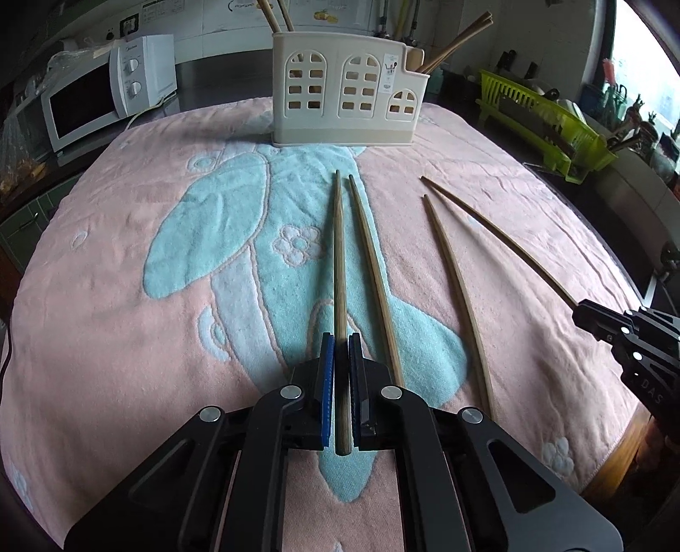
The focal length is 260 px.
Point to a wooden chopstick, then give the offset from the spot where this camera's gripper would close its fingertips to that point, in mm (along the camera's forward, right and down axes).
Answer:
[338,254], offset (44, -2, -48)

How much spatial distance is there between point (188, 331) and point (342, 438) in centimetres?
10.2

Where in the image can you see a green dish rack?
(548, 123)

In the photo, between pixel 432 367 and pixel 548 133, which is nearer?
pixel 432 367

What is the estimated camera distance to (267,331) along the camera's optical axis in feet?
0.462

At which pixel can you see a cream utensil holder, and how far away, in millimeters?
(344, 93), 246 millimeters

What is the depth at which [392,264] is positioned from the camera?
182 millimetres

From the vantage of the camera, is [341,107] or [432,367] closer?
[432,367]

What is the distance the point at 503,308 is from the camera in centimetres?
16.8

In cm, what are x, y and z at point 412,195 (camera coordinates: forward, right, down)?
(24.1, 6.7, -7.7)

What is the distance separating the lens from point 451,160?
1.028 ft

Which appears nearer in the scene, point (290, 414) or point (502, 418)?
point (290, 414)

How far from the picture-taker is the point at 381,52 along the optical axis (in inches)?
8.26

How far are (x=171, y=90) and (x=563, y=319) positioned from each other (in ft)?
3.656

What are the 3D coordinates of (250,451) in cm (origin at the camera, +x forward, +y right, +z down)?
(5.1, -2.3, 4.4)

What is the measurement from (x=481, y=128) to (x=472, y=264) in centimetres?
64.2

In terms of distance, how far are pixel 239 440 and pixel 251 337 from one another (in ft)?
0.252

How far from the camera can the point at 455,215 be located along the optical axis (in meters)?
0.231

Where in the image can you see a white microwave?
(106,93)

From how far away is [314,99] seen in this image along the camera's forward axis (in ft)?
0.808

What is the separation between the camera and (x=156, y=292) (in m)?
0.142
